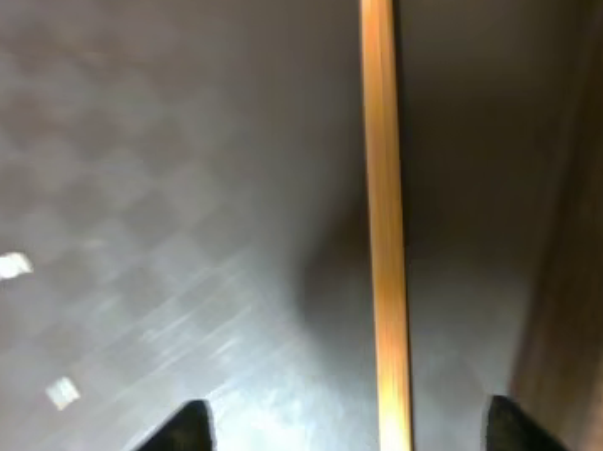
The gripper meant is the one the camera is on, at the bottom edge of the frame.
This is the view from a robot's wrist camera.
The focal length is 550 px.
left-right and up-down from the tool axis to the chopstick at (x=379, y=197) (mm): 6 to the right, 28 up
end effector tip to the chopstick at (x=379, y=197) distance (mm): 56
